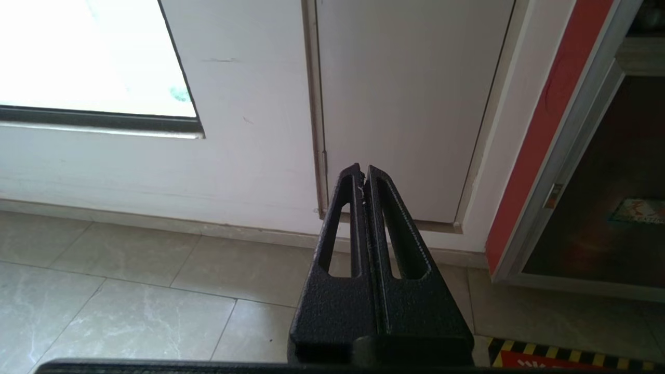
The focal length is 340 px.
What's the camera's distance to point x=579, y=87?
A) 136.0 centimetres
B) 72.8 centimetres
B) 72.8 centimetres
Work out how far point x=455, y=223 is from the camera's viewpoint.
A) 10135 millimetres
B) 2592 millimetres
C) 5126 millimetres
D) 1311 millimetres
D) 1311 millimetres
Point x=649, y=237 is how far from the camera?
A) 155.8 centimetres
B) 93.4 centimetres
B) 93.4 centimetres
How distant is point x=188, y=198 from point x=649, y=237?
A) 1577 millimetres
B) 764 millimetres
A) 1577 millimetres
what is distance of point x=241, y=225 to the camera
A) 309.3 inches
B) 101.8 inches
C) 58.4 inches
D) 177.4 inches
C) 58.4 inches
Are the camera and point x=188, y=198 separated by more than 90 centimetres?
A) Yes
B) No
A) Yes
